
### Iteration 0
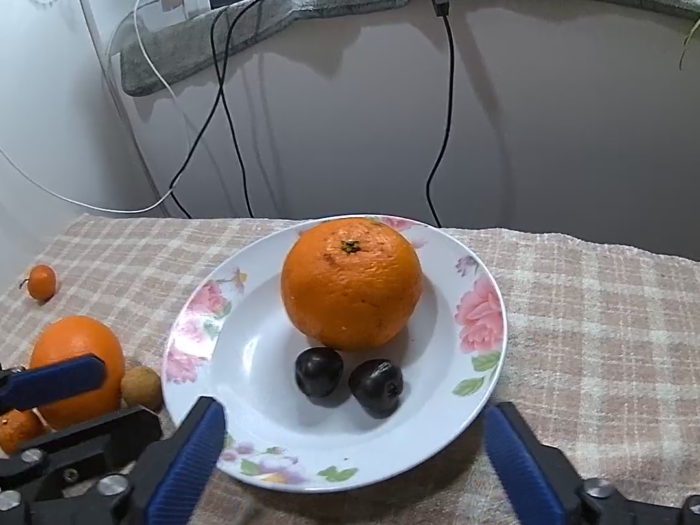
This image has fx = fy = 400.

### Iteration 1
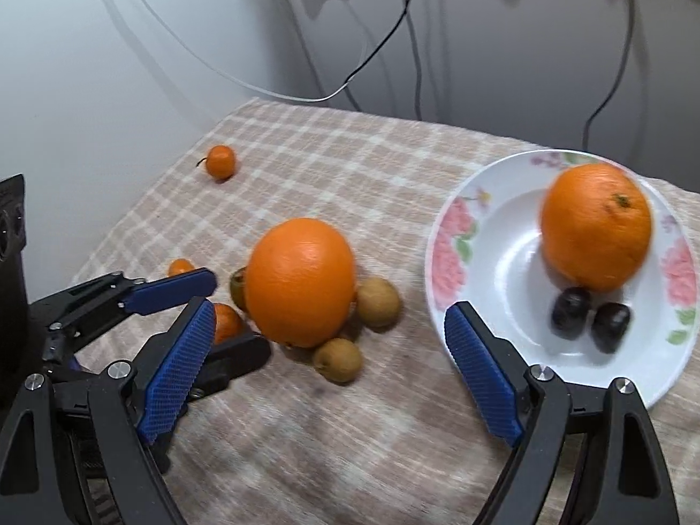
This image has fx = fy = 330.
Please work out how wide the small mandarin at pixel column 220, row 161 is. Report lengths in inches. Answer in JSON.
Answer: {"estimate_in": 1.5}
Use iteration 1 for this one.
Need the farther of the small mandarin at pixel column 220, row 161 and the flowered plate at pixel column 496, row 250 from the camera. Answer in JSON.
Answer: {"estimate": "small mandarin"}
